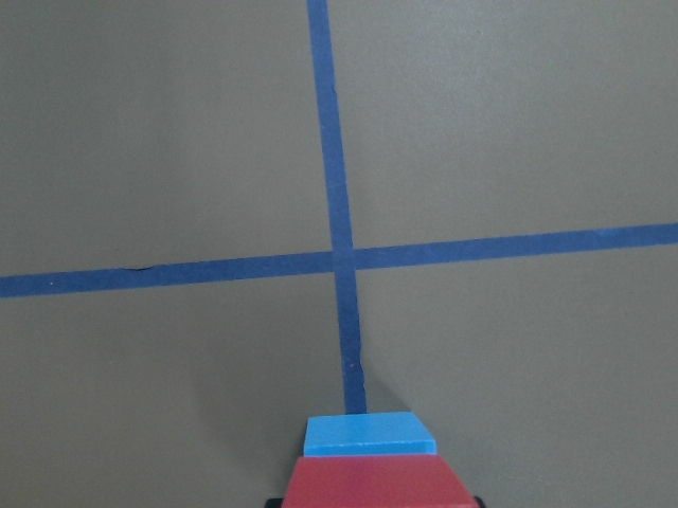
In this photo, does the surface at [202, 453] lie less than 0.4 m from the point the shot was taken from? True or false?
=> True
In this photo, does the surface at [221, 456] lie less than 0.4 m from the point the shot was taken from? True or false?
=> True
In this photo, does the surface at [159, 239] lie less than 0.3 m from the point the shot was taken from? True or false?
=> True
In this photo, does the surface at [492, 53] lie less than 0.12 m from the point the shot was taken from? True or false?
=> False
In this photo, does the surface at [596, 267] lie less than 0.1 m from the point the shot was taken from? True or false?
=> False
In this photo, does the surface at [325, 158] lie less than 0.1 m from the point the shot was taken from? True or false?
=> False
